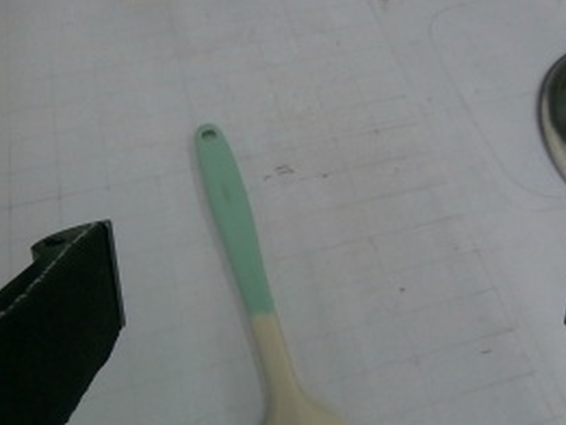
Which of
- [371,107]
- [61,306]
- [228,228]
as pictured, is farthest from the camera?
[371,107]

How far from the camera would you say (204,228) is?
22.8 cm

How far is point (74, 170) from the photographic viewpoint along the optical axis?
0.793 feet

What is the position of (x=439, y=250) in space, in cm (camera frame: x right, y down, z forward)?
(7.5, 1.8, 22.5)

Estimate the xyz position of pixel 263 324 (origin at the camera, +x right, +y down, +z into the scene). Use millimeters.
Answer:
(-8, 49, 208)

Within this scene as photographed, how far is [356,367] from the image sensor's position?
20.0 centimetres

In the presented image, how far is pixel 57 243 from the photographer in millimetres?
81

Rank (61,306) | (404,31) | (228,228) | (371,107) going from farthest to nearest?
(404,31) > (371,107) > (228,228) > (61,306)

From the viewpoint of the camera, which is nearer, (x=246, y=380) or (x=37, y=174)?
(x=246, y=380)

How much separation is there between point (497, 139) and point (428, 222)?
68mm

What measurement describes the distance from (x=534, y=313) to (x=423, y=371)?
0.060 meters

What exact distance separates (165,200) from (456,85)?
0.176 m

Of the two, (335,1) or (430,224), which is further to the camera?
(335,1)

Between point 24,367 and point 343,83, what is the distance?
237 mm

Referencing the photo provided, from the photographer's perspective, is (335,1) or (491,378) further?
(335,1)

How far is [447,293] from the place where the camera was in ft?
0.706

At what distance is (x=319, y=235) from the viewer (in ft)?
0.747

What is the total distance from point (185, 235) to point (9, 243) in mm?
82

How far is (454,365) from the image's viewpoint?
0.660 feet

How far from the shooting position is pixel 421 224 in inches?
9.11

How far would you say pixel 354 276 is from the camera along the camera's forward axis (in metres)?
0.218

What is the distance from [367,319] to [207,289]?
7.4 centimetres

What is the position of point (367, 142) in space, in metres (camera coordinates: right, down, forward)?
(0.045, -0.038, 0.253)
